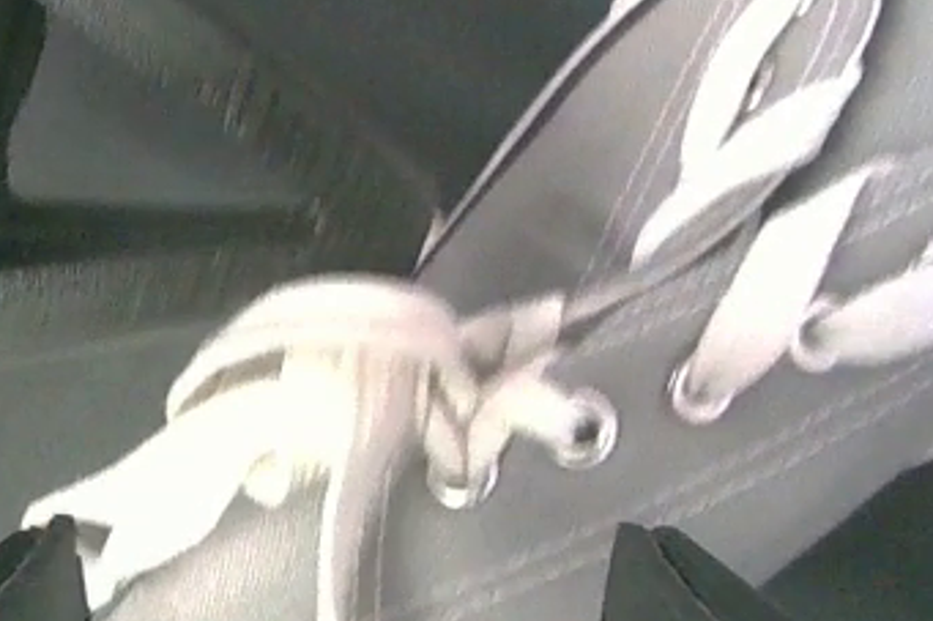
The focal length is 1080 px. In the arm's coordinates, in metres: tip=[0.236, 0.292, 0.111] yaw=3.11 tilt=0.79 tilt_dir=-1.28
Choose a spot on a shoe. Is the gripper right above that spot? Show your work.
Shoe: pixel (857, 181)
Spot straight below the gripper: (448, 568)
Offset right in the picture ≈ 0.054 m
Offset up in the picture ≈ 0.047 m
Picture right, in the arm's axes = (cos(yaw), sin(yaw)) = (cos(3.11), sin(3.11)) = (-1.000, 0.032)
Picture up, in the arm's axes = (-sin(yaw), cos(yaw)) = (-0.032, -1.000)
Move = offset right * picture right + offset up * picture up = 0.054 * (-1.000, 0.032) + 0.047 * (-0.032, -1.000) = (-0.056, -0.045) m
New position = tip + move = (0.236, 0.292) + (-0.056, -0.045) = (0.180, 0.247) m
Distance to move = sqrt((-0.056)^2 + (-0.045)^2) = 0.072 m
Lined up (within 0.02 m)? 0.072 >= 0.02, so no
